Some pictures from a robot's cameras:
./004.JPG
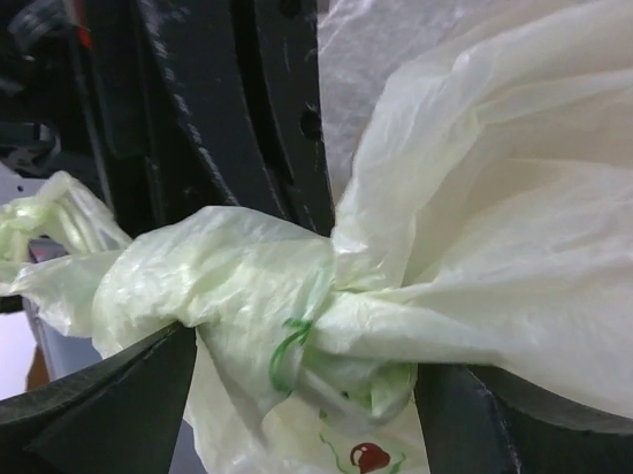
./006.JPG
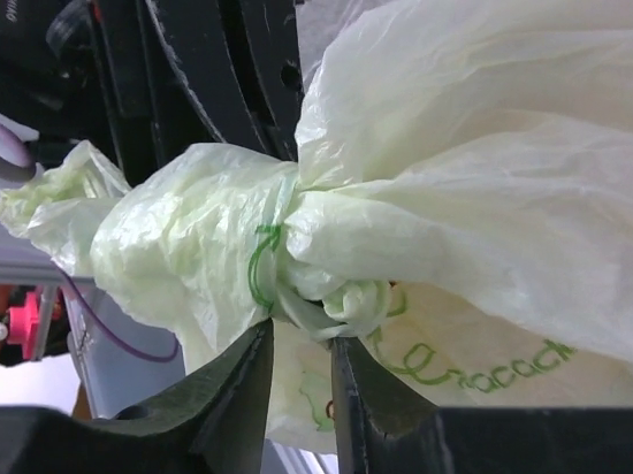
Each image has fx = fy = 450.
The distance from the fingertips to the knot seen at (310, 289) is 1 inch.
